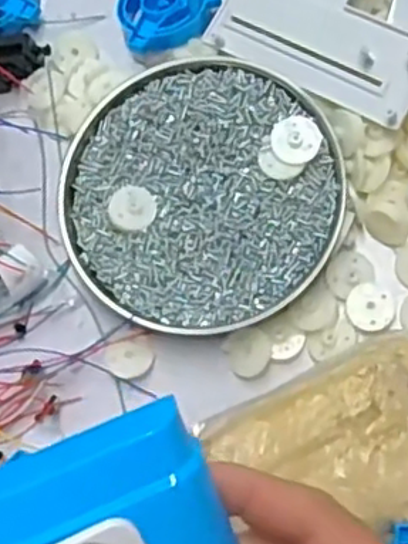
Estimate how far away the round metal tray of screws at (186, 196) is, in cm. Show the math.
Edges: (58, 196), (348, 196)
Actual size ~ 13.9 cm
Size in pixels = 348 - 58 = 290 px
Focal length ~ 800 px
Distance from the camera = focal length * actual size / size in pixels = 800 * 13.9 / 290 = 38.3 cm
